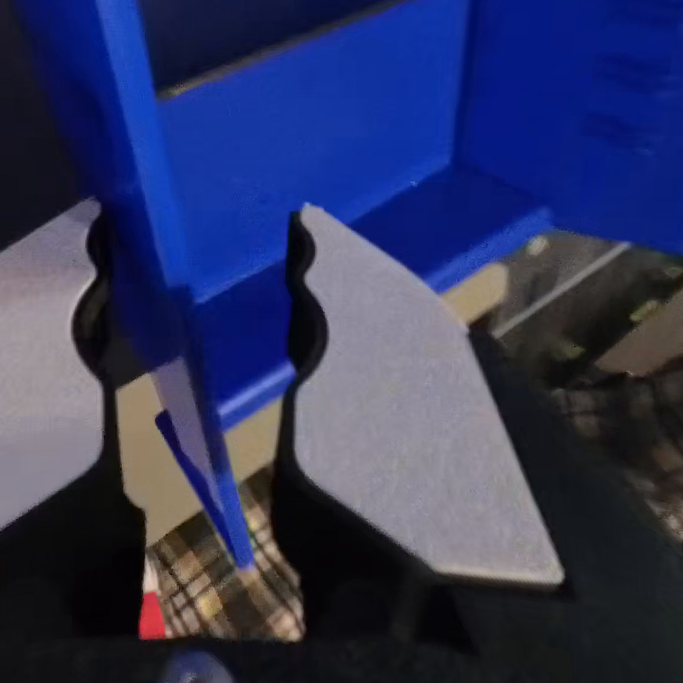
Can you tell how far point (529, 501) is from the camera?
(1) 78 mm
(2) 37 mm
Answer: (1) 78 mm
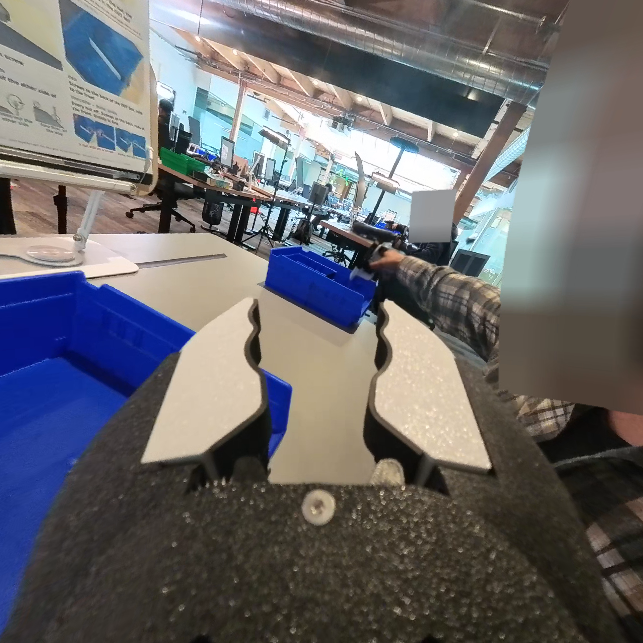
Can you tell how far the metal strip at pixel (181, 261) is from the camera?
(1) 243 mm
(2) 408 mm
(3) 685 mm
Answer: (3) 685 mm
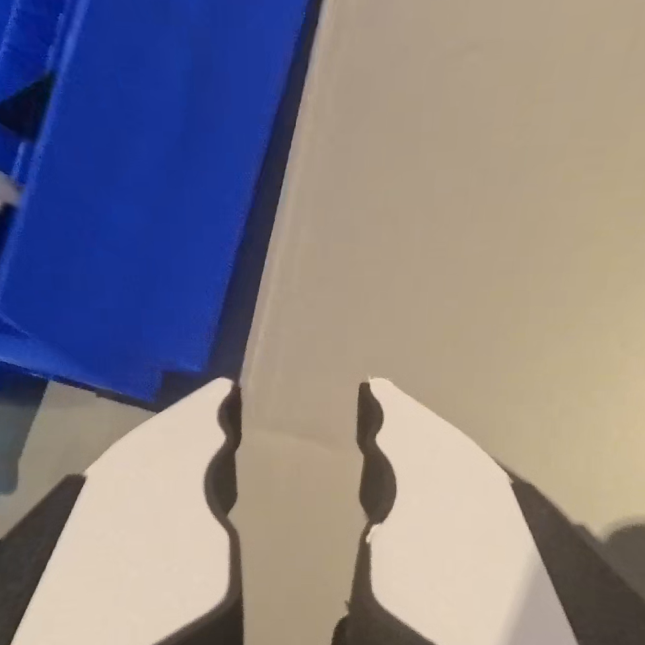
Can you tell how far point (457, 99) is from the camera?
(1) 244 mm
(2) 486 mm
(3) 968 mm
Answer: (1) 244 mm
